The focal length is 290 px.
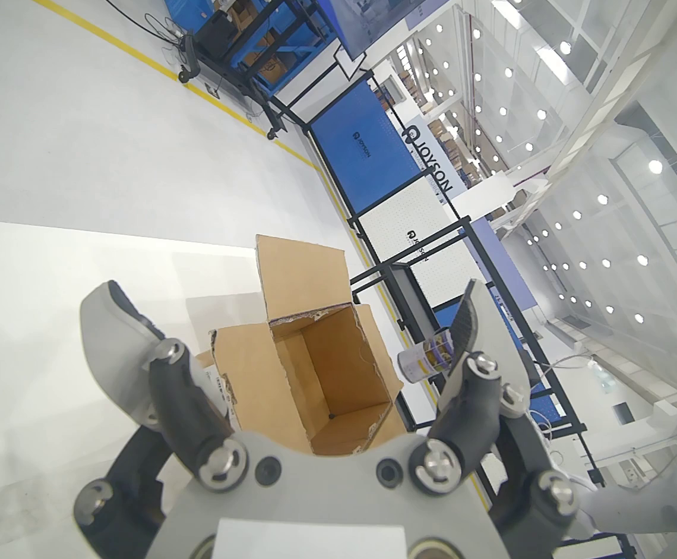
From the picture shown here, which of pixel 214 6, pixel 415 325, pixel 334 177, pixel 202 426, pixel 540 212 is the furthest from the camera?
pixel 540 212

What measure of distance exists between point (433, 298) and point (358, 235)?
116.4cm

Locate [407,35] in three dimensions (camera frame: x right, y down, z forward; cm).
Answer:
(80.2, -281.0, 310.0)

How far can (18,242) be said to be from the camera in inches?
11.75

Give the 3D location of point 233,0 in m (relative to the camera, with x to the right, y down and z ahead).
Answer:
(-0.849, -2.257, 2.082)

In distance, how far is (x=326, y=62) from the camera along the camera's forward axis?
120.60 inches

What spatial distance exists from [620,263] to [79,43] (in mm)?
6938

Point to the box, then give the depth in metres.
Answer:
[334,363], 0.660 metres

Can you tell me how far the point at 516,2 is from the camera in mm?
3421

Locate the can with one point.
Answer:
(421, 360)

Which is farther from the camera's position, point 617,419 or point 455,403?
point 617,419

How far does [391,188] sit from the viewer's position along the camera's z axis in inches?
131.78

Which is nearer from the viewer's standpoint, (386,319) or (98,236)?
(98,236)

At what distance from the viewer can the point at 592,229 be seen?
477.6cm

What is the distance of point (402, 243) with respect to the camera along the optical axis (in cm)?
329.8

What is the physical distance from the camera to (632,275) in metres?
4.425

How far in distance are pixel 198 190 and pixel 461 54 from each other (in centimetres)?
508.0

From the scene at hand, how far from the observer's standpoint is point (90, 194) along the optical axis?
104.7 cm

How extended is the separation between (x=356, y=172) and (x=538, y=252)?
4.363 metres
